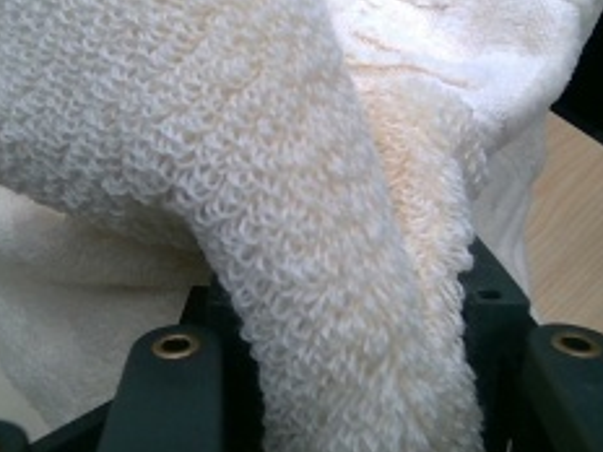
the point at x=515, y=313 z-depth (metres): 0.080
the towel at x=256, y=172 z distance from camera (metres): 0.071
